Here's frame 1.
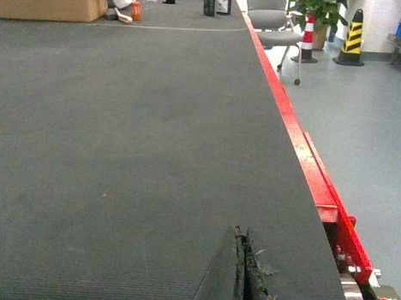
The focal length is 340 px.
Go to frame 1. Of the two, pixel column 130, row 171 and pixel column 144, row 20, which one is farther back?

Pixel column 144, row 20 is the farther one.

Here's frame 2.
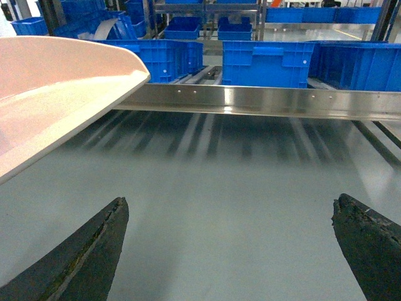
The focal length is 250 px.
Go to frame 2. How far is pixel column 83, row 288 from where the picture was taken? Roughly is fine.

It's 3 inches away.

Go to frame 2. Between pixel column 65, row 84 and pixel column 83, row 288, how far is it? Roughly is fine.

Best guess: 12 inches.

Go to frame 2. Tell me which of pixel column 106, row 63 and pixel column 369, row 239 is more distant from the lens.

pixel column 106, row 63

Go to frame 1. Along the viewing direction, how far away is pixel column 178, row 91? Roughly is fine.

Maybe 33 inches.

